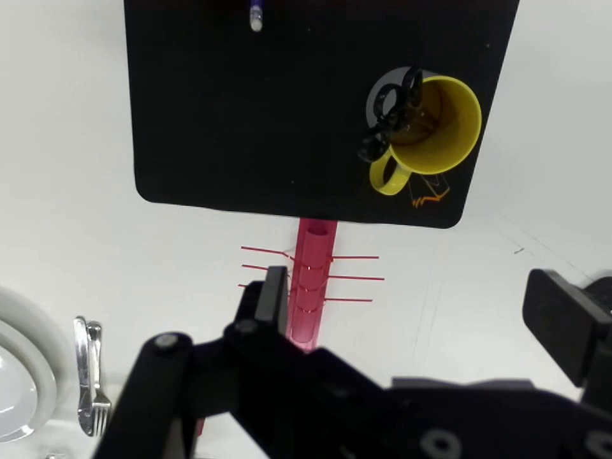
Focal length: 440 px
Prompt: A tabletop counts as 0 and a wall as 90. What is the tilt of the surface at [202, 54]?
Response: Approximately 1°

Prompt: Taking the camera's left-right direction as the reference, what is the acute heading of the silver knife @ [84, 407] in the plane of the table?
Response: Approximately 80°

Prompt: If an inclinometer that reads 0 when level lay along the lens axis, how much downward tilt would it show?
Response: Approximately 65°

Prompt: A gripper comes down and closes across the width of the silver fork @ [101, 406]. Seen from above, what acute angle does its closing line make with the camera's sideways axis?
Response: Approximately 9°

